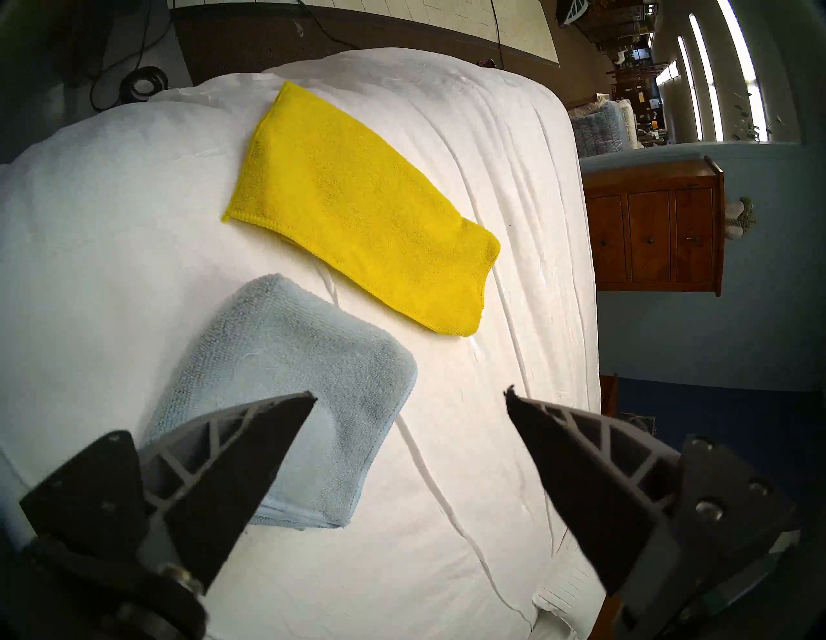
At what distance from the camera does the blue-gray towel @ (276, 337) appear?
~16.5 cm

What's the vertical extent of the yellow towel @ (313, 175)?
~1.7 cm

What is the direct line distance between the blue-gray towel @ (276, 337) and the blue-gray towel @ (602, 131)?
~369.8 cm

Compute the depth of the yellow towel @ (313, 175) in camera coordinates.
~21.3 cm

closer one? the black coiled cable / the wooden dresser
the black coiled cable

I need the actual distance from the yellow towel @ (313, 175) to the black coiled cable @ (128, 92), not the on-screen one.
~76.4 cm

